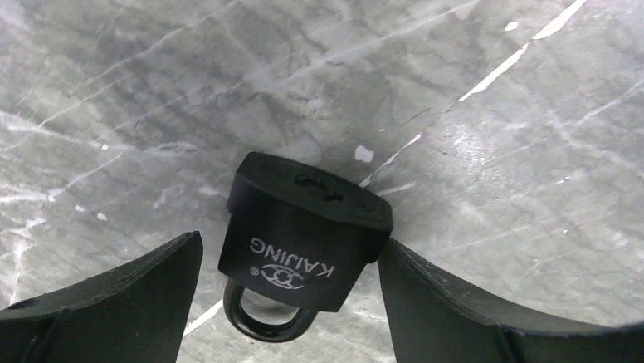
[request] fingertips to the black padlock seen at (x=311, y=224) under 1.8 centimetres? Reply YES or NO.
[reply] NO
